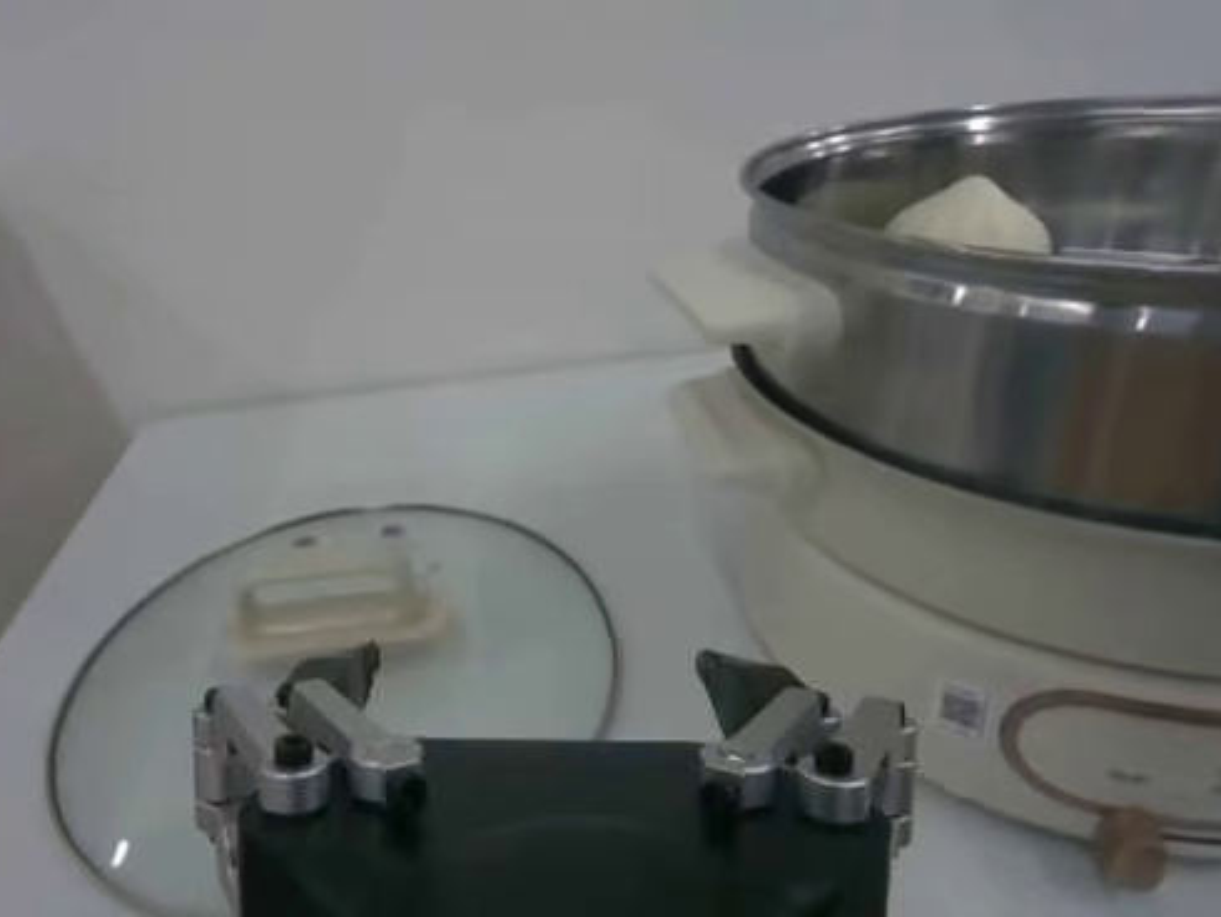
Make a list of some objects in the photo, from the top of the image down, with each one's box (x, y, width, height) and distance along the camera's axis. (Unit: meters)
white steamed bun: [885, 174, 167, 80], 0.373 m
clear glass lid: [50, 506, 568, 411], 0.441 m

